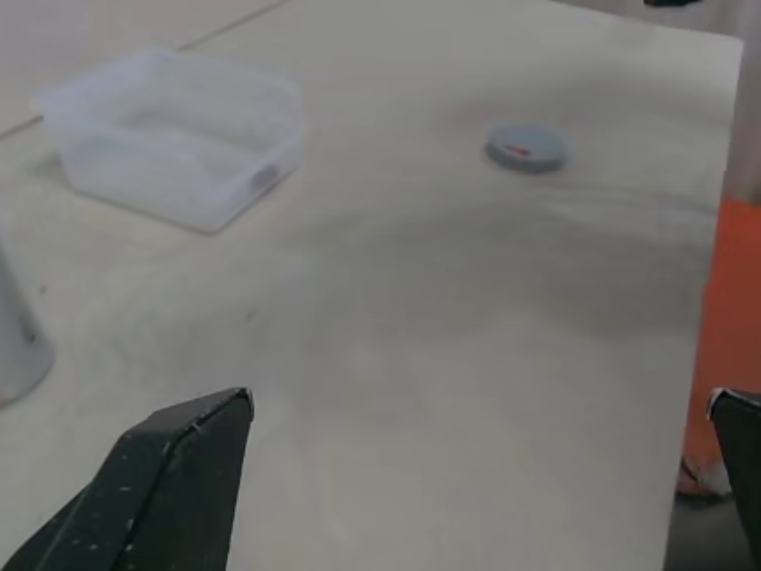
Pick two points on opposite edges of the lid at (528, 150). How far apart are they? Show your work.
Real span ≈ 5.4 cm
Opposite edges: (484, 150), (566, 150)
Span in pixels = 566 − 484 = 82 px
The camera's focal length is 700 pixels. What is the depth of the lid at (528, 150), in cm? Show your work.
Distance = focal length × real span / span in pixels = 700 × 5.4 / 82 = 46.1 cm
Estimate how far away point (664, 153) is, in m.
0.464
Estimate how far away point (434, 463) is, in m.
0.254
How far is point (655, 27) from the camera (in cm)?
68.3
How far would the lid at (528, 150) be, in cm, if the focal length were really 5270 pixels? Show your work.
Distance = focal length × real span / span in pixels = 5270 × 5.4 / 82 = 347.0 cm
